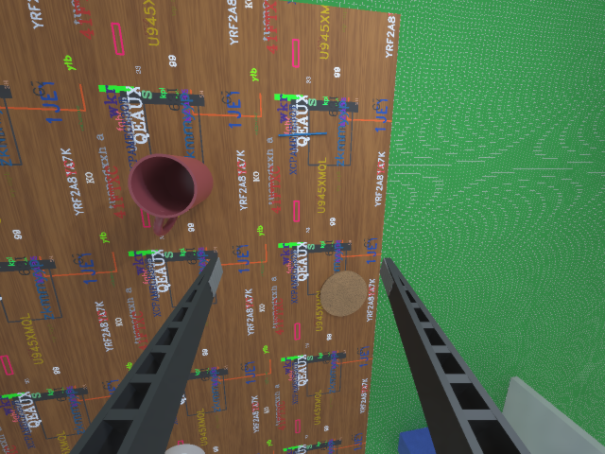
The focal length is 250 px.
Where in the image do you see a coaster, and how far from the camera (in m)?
(343, 293), 0.466 m

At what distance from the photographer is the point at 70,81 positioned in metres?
0.321

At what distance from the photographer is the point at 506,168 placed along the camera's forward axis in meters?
1.310

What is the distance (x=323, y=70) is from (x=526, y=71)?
1443mm

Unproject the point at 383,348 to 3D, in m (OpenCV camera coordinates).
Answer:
(0.477, 0.717, 1.451)

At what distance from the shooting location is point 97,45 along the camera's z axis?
0.318 meters

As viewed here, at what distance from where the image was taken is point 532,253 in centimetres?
148.2

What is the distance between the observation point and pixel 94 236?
370 mm

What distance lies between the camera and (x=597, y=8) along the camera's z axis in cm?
118.9

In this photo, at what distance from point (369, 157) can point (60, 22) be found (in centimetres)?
44.9

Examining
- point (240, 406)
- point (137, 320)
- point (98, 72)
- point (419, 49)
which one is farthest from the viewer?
point (419, 49)

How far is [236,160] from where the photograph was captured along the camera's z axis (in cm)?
38.0

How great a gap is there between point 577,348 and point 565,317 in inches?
13.21

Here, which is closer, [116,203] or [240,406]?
[116,203]

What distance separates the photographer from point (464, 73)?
114.9cm

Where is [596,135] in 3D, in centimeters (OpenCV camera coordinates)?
(162.6, -50.5, 136.2)

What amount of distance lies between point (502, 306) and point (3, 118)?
214.4 centimetres

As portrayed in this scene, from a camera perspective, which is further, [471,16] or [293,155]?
[471,16]

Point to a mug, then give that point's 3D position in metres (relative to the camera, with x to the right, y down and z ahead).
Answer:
[168, 187], at (-0.201, -0.059, 0.368)
